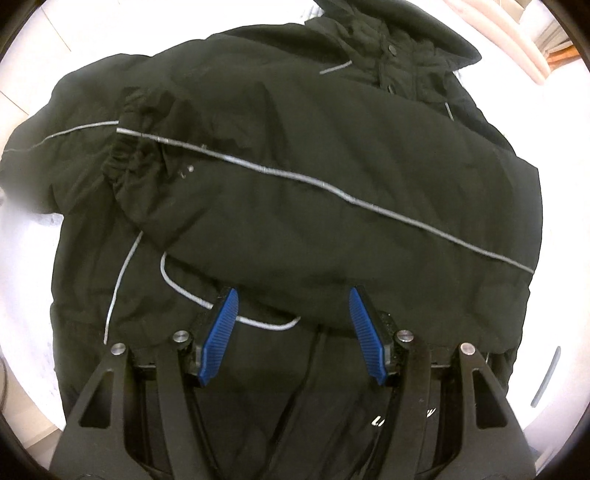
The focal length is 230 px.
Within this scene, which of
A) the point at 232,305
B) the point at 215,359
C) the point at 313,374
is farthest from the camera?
the point at 313,374

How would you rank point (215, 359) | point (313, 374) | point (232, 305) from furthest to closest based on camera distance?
1. point (313, 374)
2. point (232, 305)
3. point (215, 359)

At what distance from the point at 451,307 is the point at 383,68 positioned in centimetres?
26.5

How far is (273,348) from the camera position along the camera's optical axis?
14.5 centimetres

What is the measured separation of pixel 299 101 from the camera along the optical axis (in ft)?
0.532

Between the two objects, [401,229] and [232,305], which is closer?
[232,305]

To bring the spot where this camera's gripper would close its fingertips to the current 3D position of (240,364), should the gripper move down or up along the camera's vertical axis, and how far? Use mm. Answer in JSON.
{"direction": "down", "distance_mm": 56}

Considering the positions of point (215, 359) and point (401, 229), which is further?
point (401, 229)

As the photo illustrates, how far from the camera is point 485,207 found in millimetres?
165

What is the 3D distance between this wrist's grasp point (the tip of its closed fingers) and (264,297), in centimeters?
2.8

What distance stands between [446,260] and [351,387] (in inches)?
5.08

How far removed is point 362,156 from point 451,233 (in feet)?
0.343

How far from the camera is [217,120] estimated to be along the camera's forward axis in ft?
0.517

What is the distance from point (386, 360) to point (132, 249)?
18.9 cm

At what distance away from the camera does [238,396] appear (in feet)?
0.438

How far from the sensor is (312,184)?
0.154 meters

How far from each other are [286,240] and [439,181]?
0.468 ft

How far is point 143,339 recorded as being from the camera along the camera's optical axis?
132mm

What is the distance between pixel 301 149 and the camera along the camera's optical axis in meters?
0.157

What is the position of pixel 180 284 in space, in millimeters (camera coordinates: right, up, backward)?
(-84, -36, -149)

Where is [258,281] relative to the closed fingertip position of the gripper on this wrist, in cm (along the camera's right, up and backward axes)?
(-2.4, 0.7, -1.4)

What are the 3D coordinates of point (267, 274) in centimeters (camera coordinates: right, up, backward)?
(-1.7, -2.5, -14.2)

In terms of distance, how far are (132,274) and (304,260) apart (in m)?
0.137

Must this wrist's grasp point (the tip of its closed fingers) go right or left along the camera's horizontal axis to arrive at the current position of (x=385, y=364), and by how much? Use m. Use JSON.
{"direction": "right", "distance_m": 0.031}

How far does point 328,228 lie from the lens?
15.0 cm

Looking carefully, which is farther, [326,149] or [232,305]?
[326,149]

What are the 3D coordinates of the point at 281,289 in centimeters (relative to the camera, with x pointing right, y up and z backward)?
(-0.8, -3.5, -14.4)
